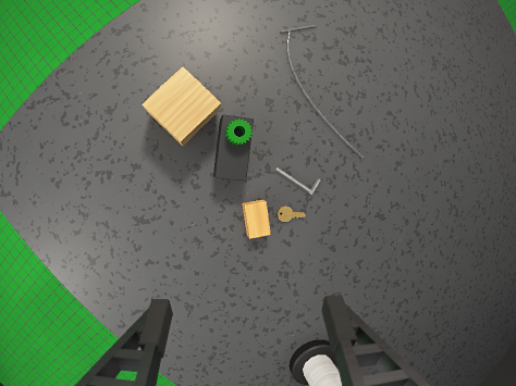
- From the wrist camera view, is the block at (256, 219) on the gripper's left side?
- no
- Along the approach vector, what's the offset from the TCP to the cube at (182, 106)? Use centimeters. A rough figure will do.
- 26 cm in the pointing direction.
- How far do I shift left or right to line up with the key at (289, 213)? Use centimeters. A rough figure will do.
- 6 cm right, more or less.
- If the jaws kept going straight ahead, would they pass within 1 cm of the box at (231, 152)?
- no
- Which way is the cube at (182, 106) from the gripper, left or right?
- Left!
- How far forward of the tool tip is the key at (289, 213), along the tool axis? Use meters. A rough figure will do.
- Looks like 0.29 m.
